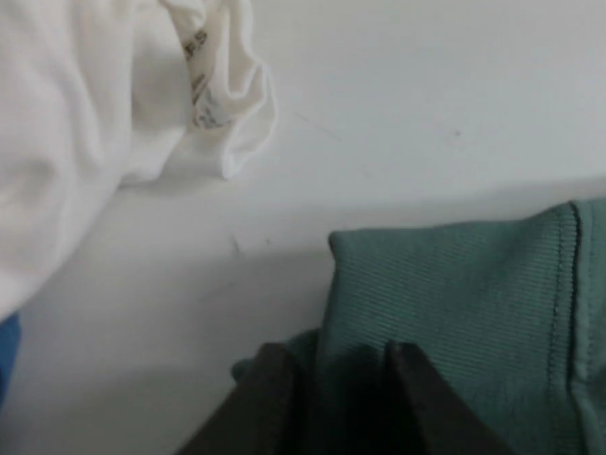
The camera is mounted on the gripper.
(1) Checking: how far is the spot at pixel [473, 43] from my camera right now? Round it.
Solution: 18 cm
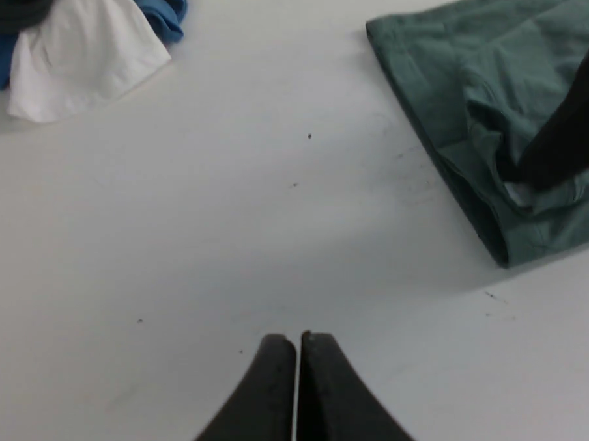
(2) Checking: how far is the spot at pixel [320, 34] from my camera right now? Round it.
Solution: 51 cm
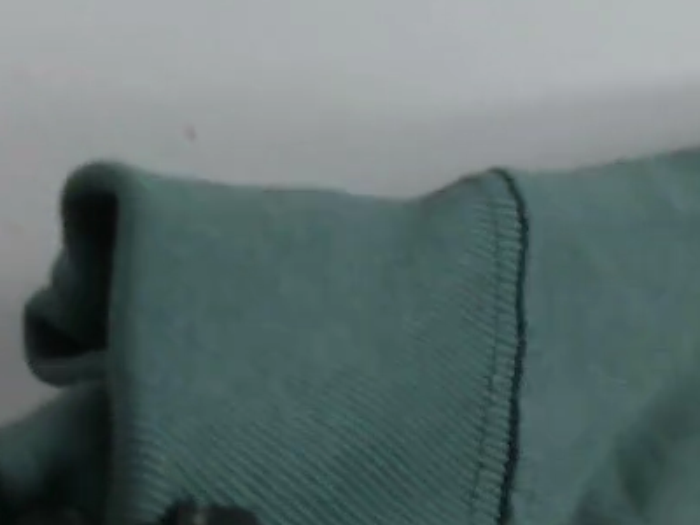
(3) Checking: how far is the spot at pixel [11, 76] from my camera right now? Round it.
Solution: 21 cm
